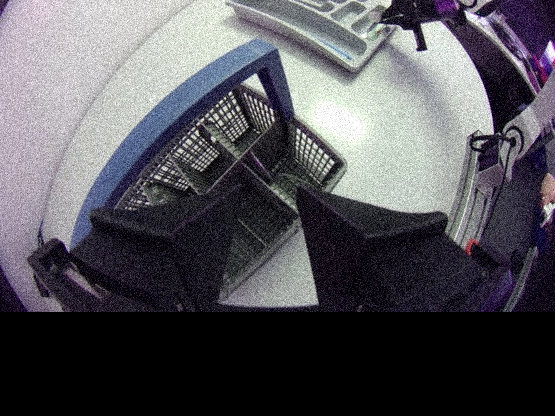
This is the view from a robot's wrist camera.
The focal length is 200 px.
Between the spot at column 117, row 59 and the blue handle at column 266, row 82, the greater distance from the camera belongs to the spot at column 117, row 59.
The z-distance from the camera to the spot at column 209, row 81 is 8 centimeters.
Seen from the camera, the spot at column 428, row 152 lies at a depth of 25 centimeters.
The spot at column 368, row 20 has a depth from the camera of 37 centimeters.
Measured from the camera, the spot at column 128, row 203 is 19 centimeters away.
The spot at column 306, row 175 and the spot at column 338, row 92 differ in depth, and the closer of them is the spot at column 306, row 175.
